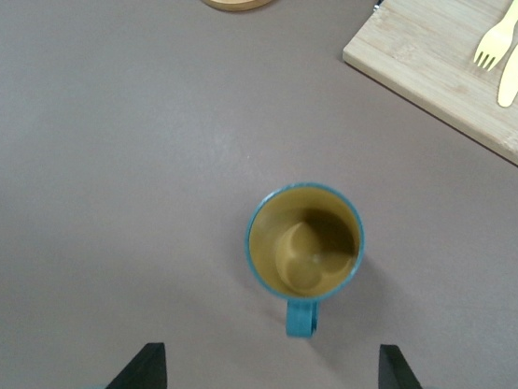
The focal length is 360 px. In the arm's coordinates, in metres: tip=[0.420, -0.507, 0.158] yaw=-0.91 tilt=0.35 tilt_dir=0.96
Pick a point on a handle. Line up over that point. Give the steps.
Handle: at (303, 310)
Spot straight below the gripper: (305, 342)
Error right in the picture ≈ 0.007 m
Error up in the picture ≈ 0.026 m
Picture right, in the arm's axes = (cos(yaw), sin(yaw)) = (cos(-0.91), sin(-0.91)) = (0.614, -0.790)
Picture up, in the arm's axes = (-sin(yaw), cos(yaw)) = (0.790, 0.614)
Move = error right · picture right + error up · picture up = 0.007 · (0.614, -0.790) + 0.026 · (0.790, 0.614) = (0.025, 0.010) m
Target = tip + move = (0.420, -0.507) + (0.025, 0.010) = (0.445, -0.497) m
Length of the move = √(0.025² + 0.010²) = 0.027 m
Already lined up (within 0.02 m)? 0.027 ≥ 0.02, so no
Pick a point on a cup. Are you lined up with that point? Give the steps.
Cup: at (305, 236)
Spot straight below the gripper: (305, 342)
Error right in the picture ≈ 0.003 m
Error up in the picture ≈ 0.098 m
Picture right, in the arm's axes = (cos(yaw), sin(yaw)) = (cos(-0.91), sin(-0.91)) = (0.614, -0.790)
Picture up, in the arm's axes = (-sin(yaw), cos(yaw)) = (0.790, 0.614)
Move = error right · picture right + error up · picture up = 0.003 · (0.614, -0.790) + 0.098 · (0.790, 0.614) = (0.079, 0.058) m
Target = tip + move = (0.420, -0.507) + (0.079, 0.058) = (0.499, -0.449) m
Length of the move = √(0.079² + 0.058²) = 0.098 m
Lined up (within 0.02 m)? 0.098 ≥ 0.02, so no
